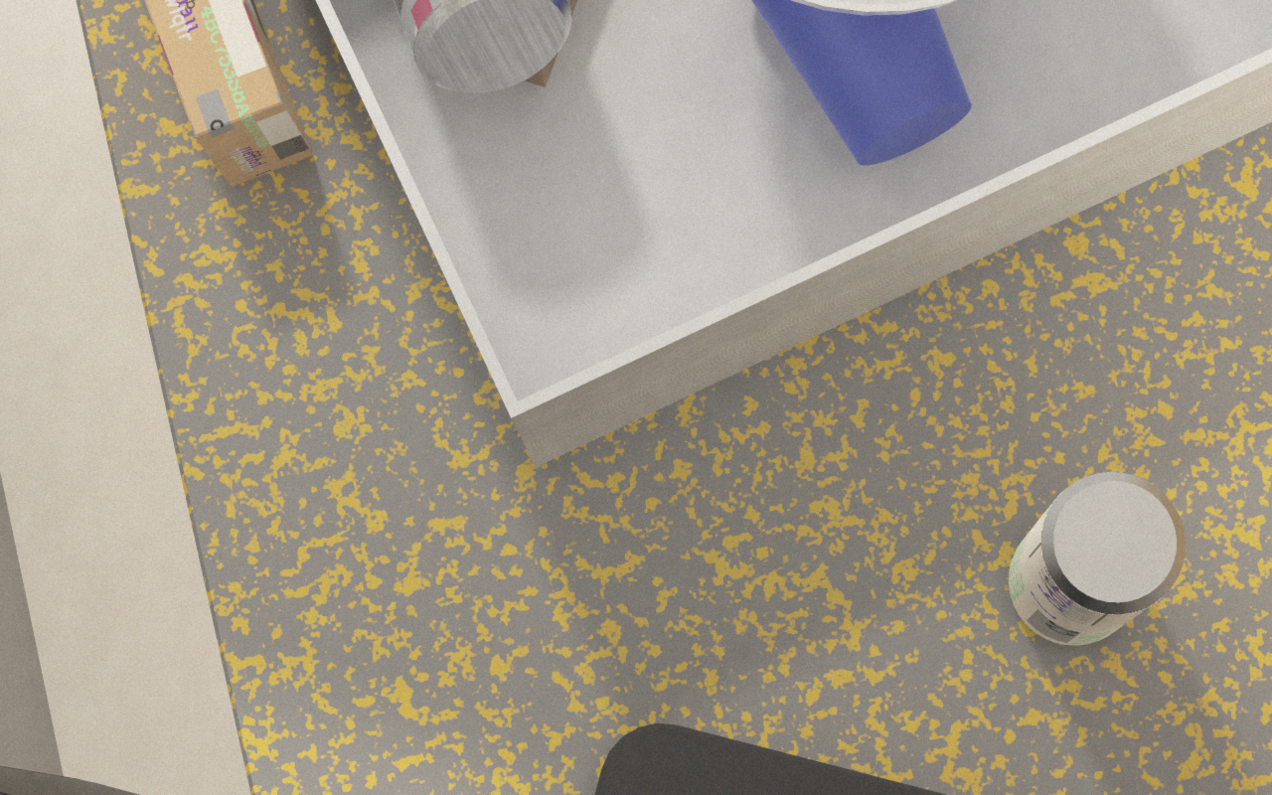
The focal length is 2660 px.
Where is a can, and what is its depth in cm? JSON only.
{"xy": [1097, 558], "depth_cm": 97.7}
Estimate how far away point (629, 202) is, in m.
1.144
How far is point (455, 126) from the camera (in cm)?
115.3
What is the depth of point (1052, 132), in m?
1.142
